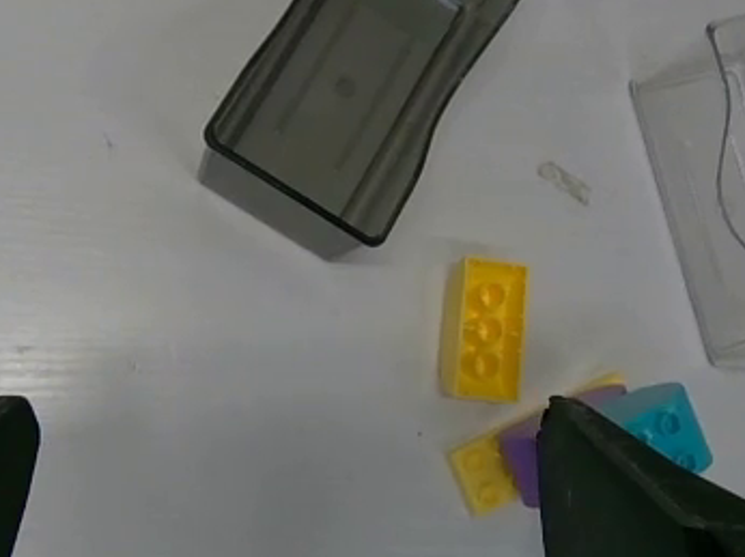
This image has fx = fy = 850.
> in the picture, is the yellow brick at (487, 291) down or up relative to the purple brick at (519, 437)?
Up.
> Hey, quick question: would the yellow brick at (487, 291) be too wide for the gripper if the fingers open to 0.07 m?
Nope.
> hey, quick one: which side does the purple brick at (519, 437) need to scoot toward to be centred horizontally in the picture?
Left.
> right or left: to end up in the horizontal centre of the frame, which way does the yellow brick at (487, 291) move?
Left.
